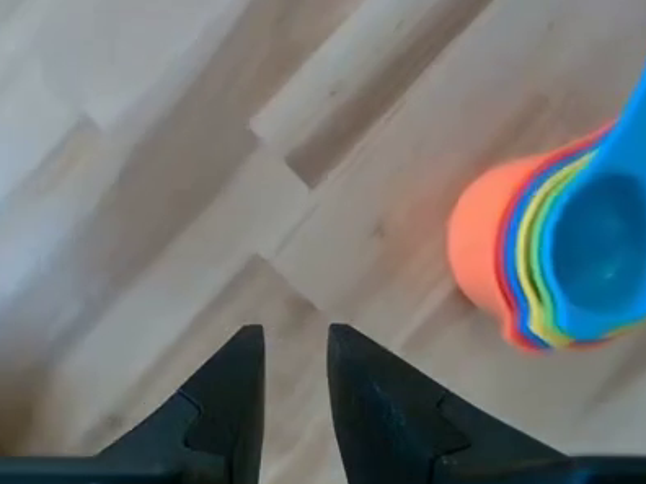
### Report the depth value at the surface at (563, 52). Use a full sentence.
From the viewpoint of this photo, the surface at (563, 52) is 28.4cm away.

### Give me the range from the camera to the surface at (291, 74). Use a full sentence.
The estimated depth of the surface at (291, 74) from the camera is 25.1cm.

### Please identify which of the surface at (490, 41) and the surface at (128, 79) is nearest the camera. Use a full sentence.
In the depth comparison of the surface at (490, 41) and the surface at (128, 79), the closer one is the surface at (128, 79).

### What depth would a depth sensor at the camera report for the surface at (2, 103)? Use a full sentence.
In camera coordinates, the surface at (2, 103) has a depth of 22.1cm.

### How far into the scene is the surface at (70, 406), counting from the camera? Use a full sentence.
From the viewpoint of this photo, the surface at (70, 406) is 23.9cm away.

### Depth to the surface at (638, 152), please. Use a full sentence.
The depth at the surface at (638, 152) is 21.9cm.

